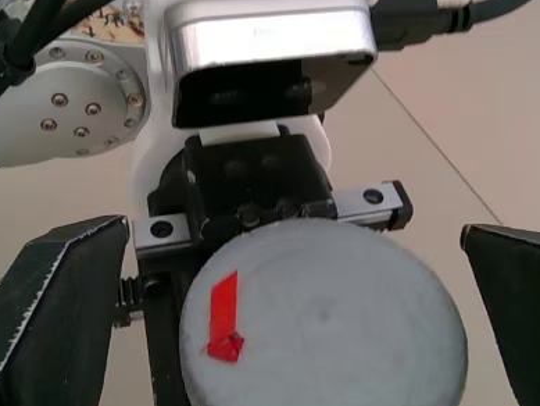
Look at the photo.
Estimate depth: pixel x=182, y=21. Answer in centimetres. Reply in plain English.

The z-distance from the camera to pixel x=182, y=21 is 9.6 cm.

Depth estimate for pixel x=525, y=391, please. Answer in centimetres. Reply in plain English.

The range from the camera to pixel x=525, y=391 is 8.6 cm.

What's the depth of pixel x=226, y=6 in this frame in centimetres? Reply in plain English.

From the viewpoint of this photo, pixel x=226, y=6 is 9.7 cm away.

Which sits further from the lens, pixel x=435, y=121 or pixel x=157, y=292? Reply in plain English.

In this photo, of pixel x=157, y=292 and pixel x=435, y=121, the more distant one is pixel x=435, y=121.

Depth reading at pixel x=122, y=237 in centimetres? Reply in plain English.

Seen from the camera, pixel x=122, y=237 lies at a depth of 9.6 cm.

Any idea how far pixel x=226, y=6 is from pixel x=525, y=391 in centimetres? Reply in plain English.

The straight-line distance between pixel x=226, y=6 and pixel x=525, y=391 is 8.0 cm.

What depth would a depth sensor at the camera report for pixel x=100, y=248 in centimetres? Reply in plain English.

The distance between the camera and pixel x=100, y=248 comes out to 8.7 cm.

